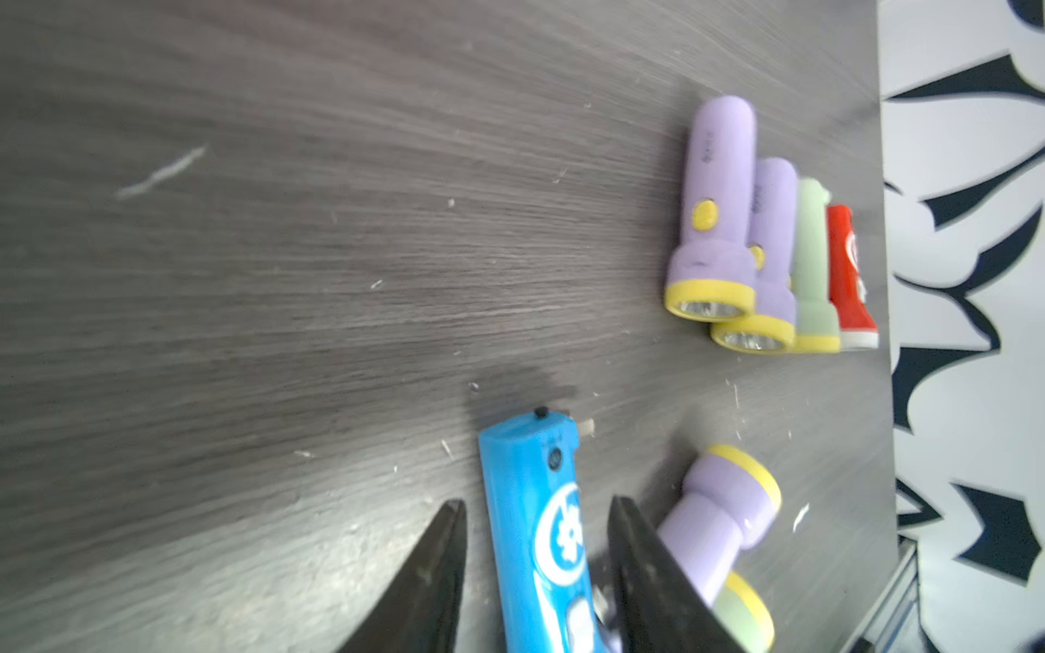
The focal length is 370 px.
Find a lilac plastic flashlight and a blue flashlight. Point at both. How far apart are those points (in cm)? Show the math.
Lilac plastic flashlight: pixel (709, 291), depth ≈ 18.9 cm
Blue flashlight: pixel (528, 447), depth ≈ 12.3 cm
Difference across the image ≈ 10.7 cm
Depth difference = 18.9 − 12.3 = 6.6 cm
Straight-line distance = √(difference across the image² + depth difference²) = √(10.7² + 6.6²) = 12.6 cm
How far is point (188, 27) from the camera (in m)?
0.105
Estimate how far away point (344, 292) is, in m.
0.126
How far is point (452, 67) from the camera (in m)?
0.149
